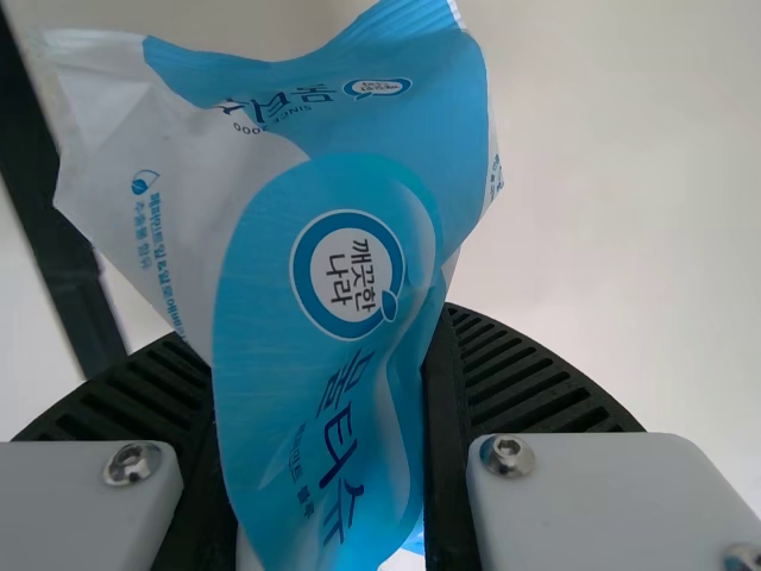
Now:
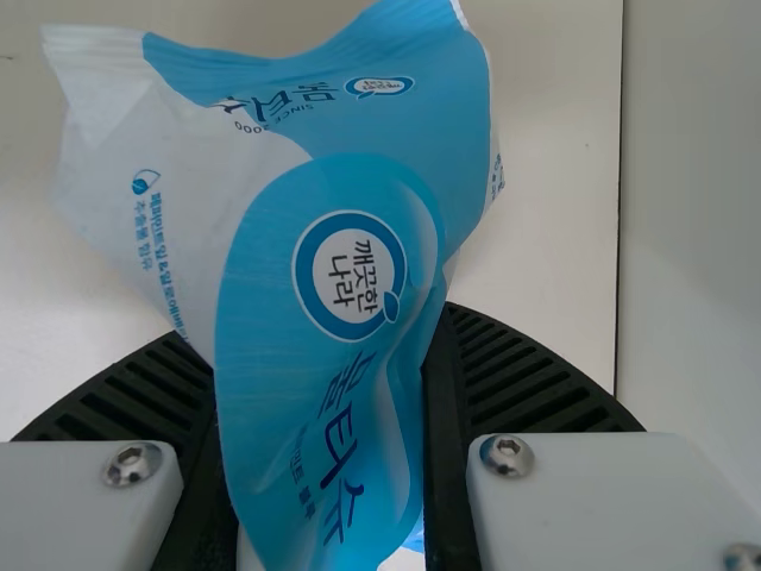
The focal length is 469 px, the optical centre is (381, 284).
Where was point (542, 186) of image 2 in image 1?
out of view
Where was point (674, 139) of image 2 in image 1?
out of view
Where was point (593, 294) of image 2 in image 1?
out of view
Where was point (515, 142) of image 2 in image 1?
out of view
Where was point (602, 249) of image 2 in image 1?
out of view
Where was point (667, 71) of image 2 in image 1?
out of view
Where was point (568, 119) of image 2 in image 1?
out of view
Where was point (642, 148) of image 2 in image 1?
out of view
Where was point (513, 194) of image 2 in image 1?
out of view
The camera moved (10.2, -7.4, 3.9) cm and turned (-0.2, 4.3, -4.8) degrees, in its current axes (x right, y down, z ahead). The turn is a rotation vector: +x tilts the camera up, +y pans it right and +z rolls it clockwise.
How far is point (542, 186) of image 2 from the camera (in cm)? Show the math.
Match in image 1: out of view, so can't triangulate
Depth by eye ≈ 14.7 cm
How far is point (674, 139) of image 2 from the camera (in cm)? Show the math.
Match in image 1: out of view, so can't triangulate
Depth by eye ≈ 13.2 cm
